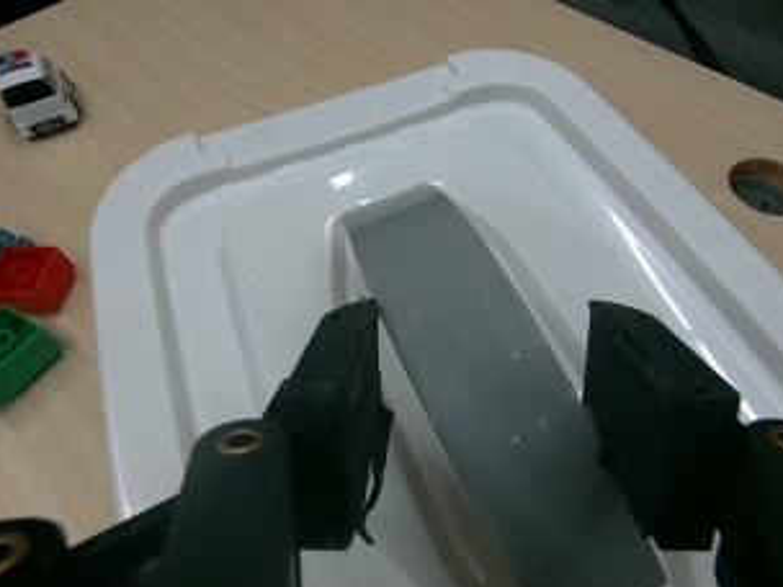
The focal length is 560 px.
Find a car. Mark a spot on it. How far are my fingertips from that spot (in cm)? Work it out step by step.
Where the fingertips would meet: pixel (481, 341), depth ≈ 11.2 cm
Car: pixel (37, 93), depth ≈ 37.0 cm
Ahead = object depth − fingertip depth = 37.0 − 11.2 = 25.8 cm
Right of the fingertips ≈ -27.5 cm
Down from the fingertips ≈ -15.0 cm
Total distance = √(ahead² + right² + down²) = √(25.8² + (-27.5)² + (-15.0)²) = 40.6 cm
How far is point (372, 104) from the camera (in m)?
0.375
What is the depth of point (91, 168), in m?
0.368
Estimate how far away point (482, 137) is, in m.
0.371
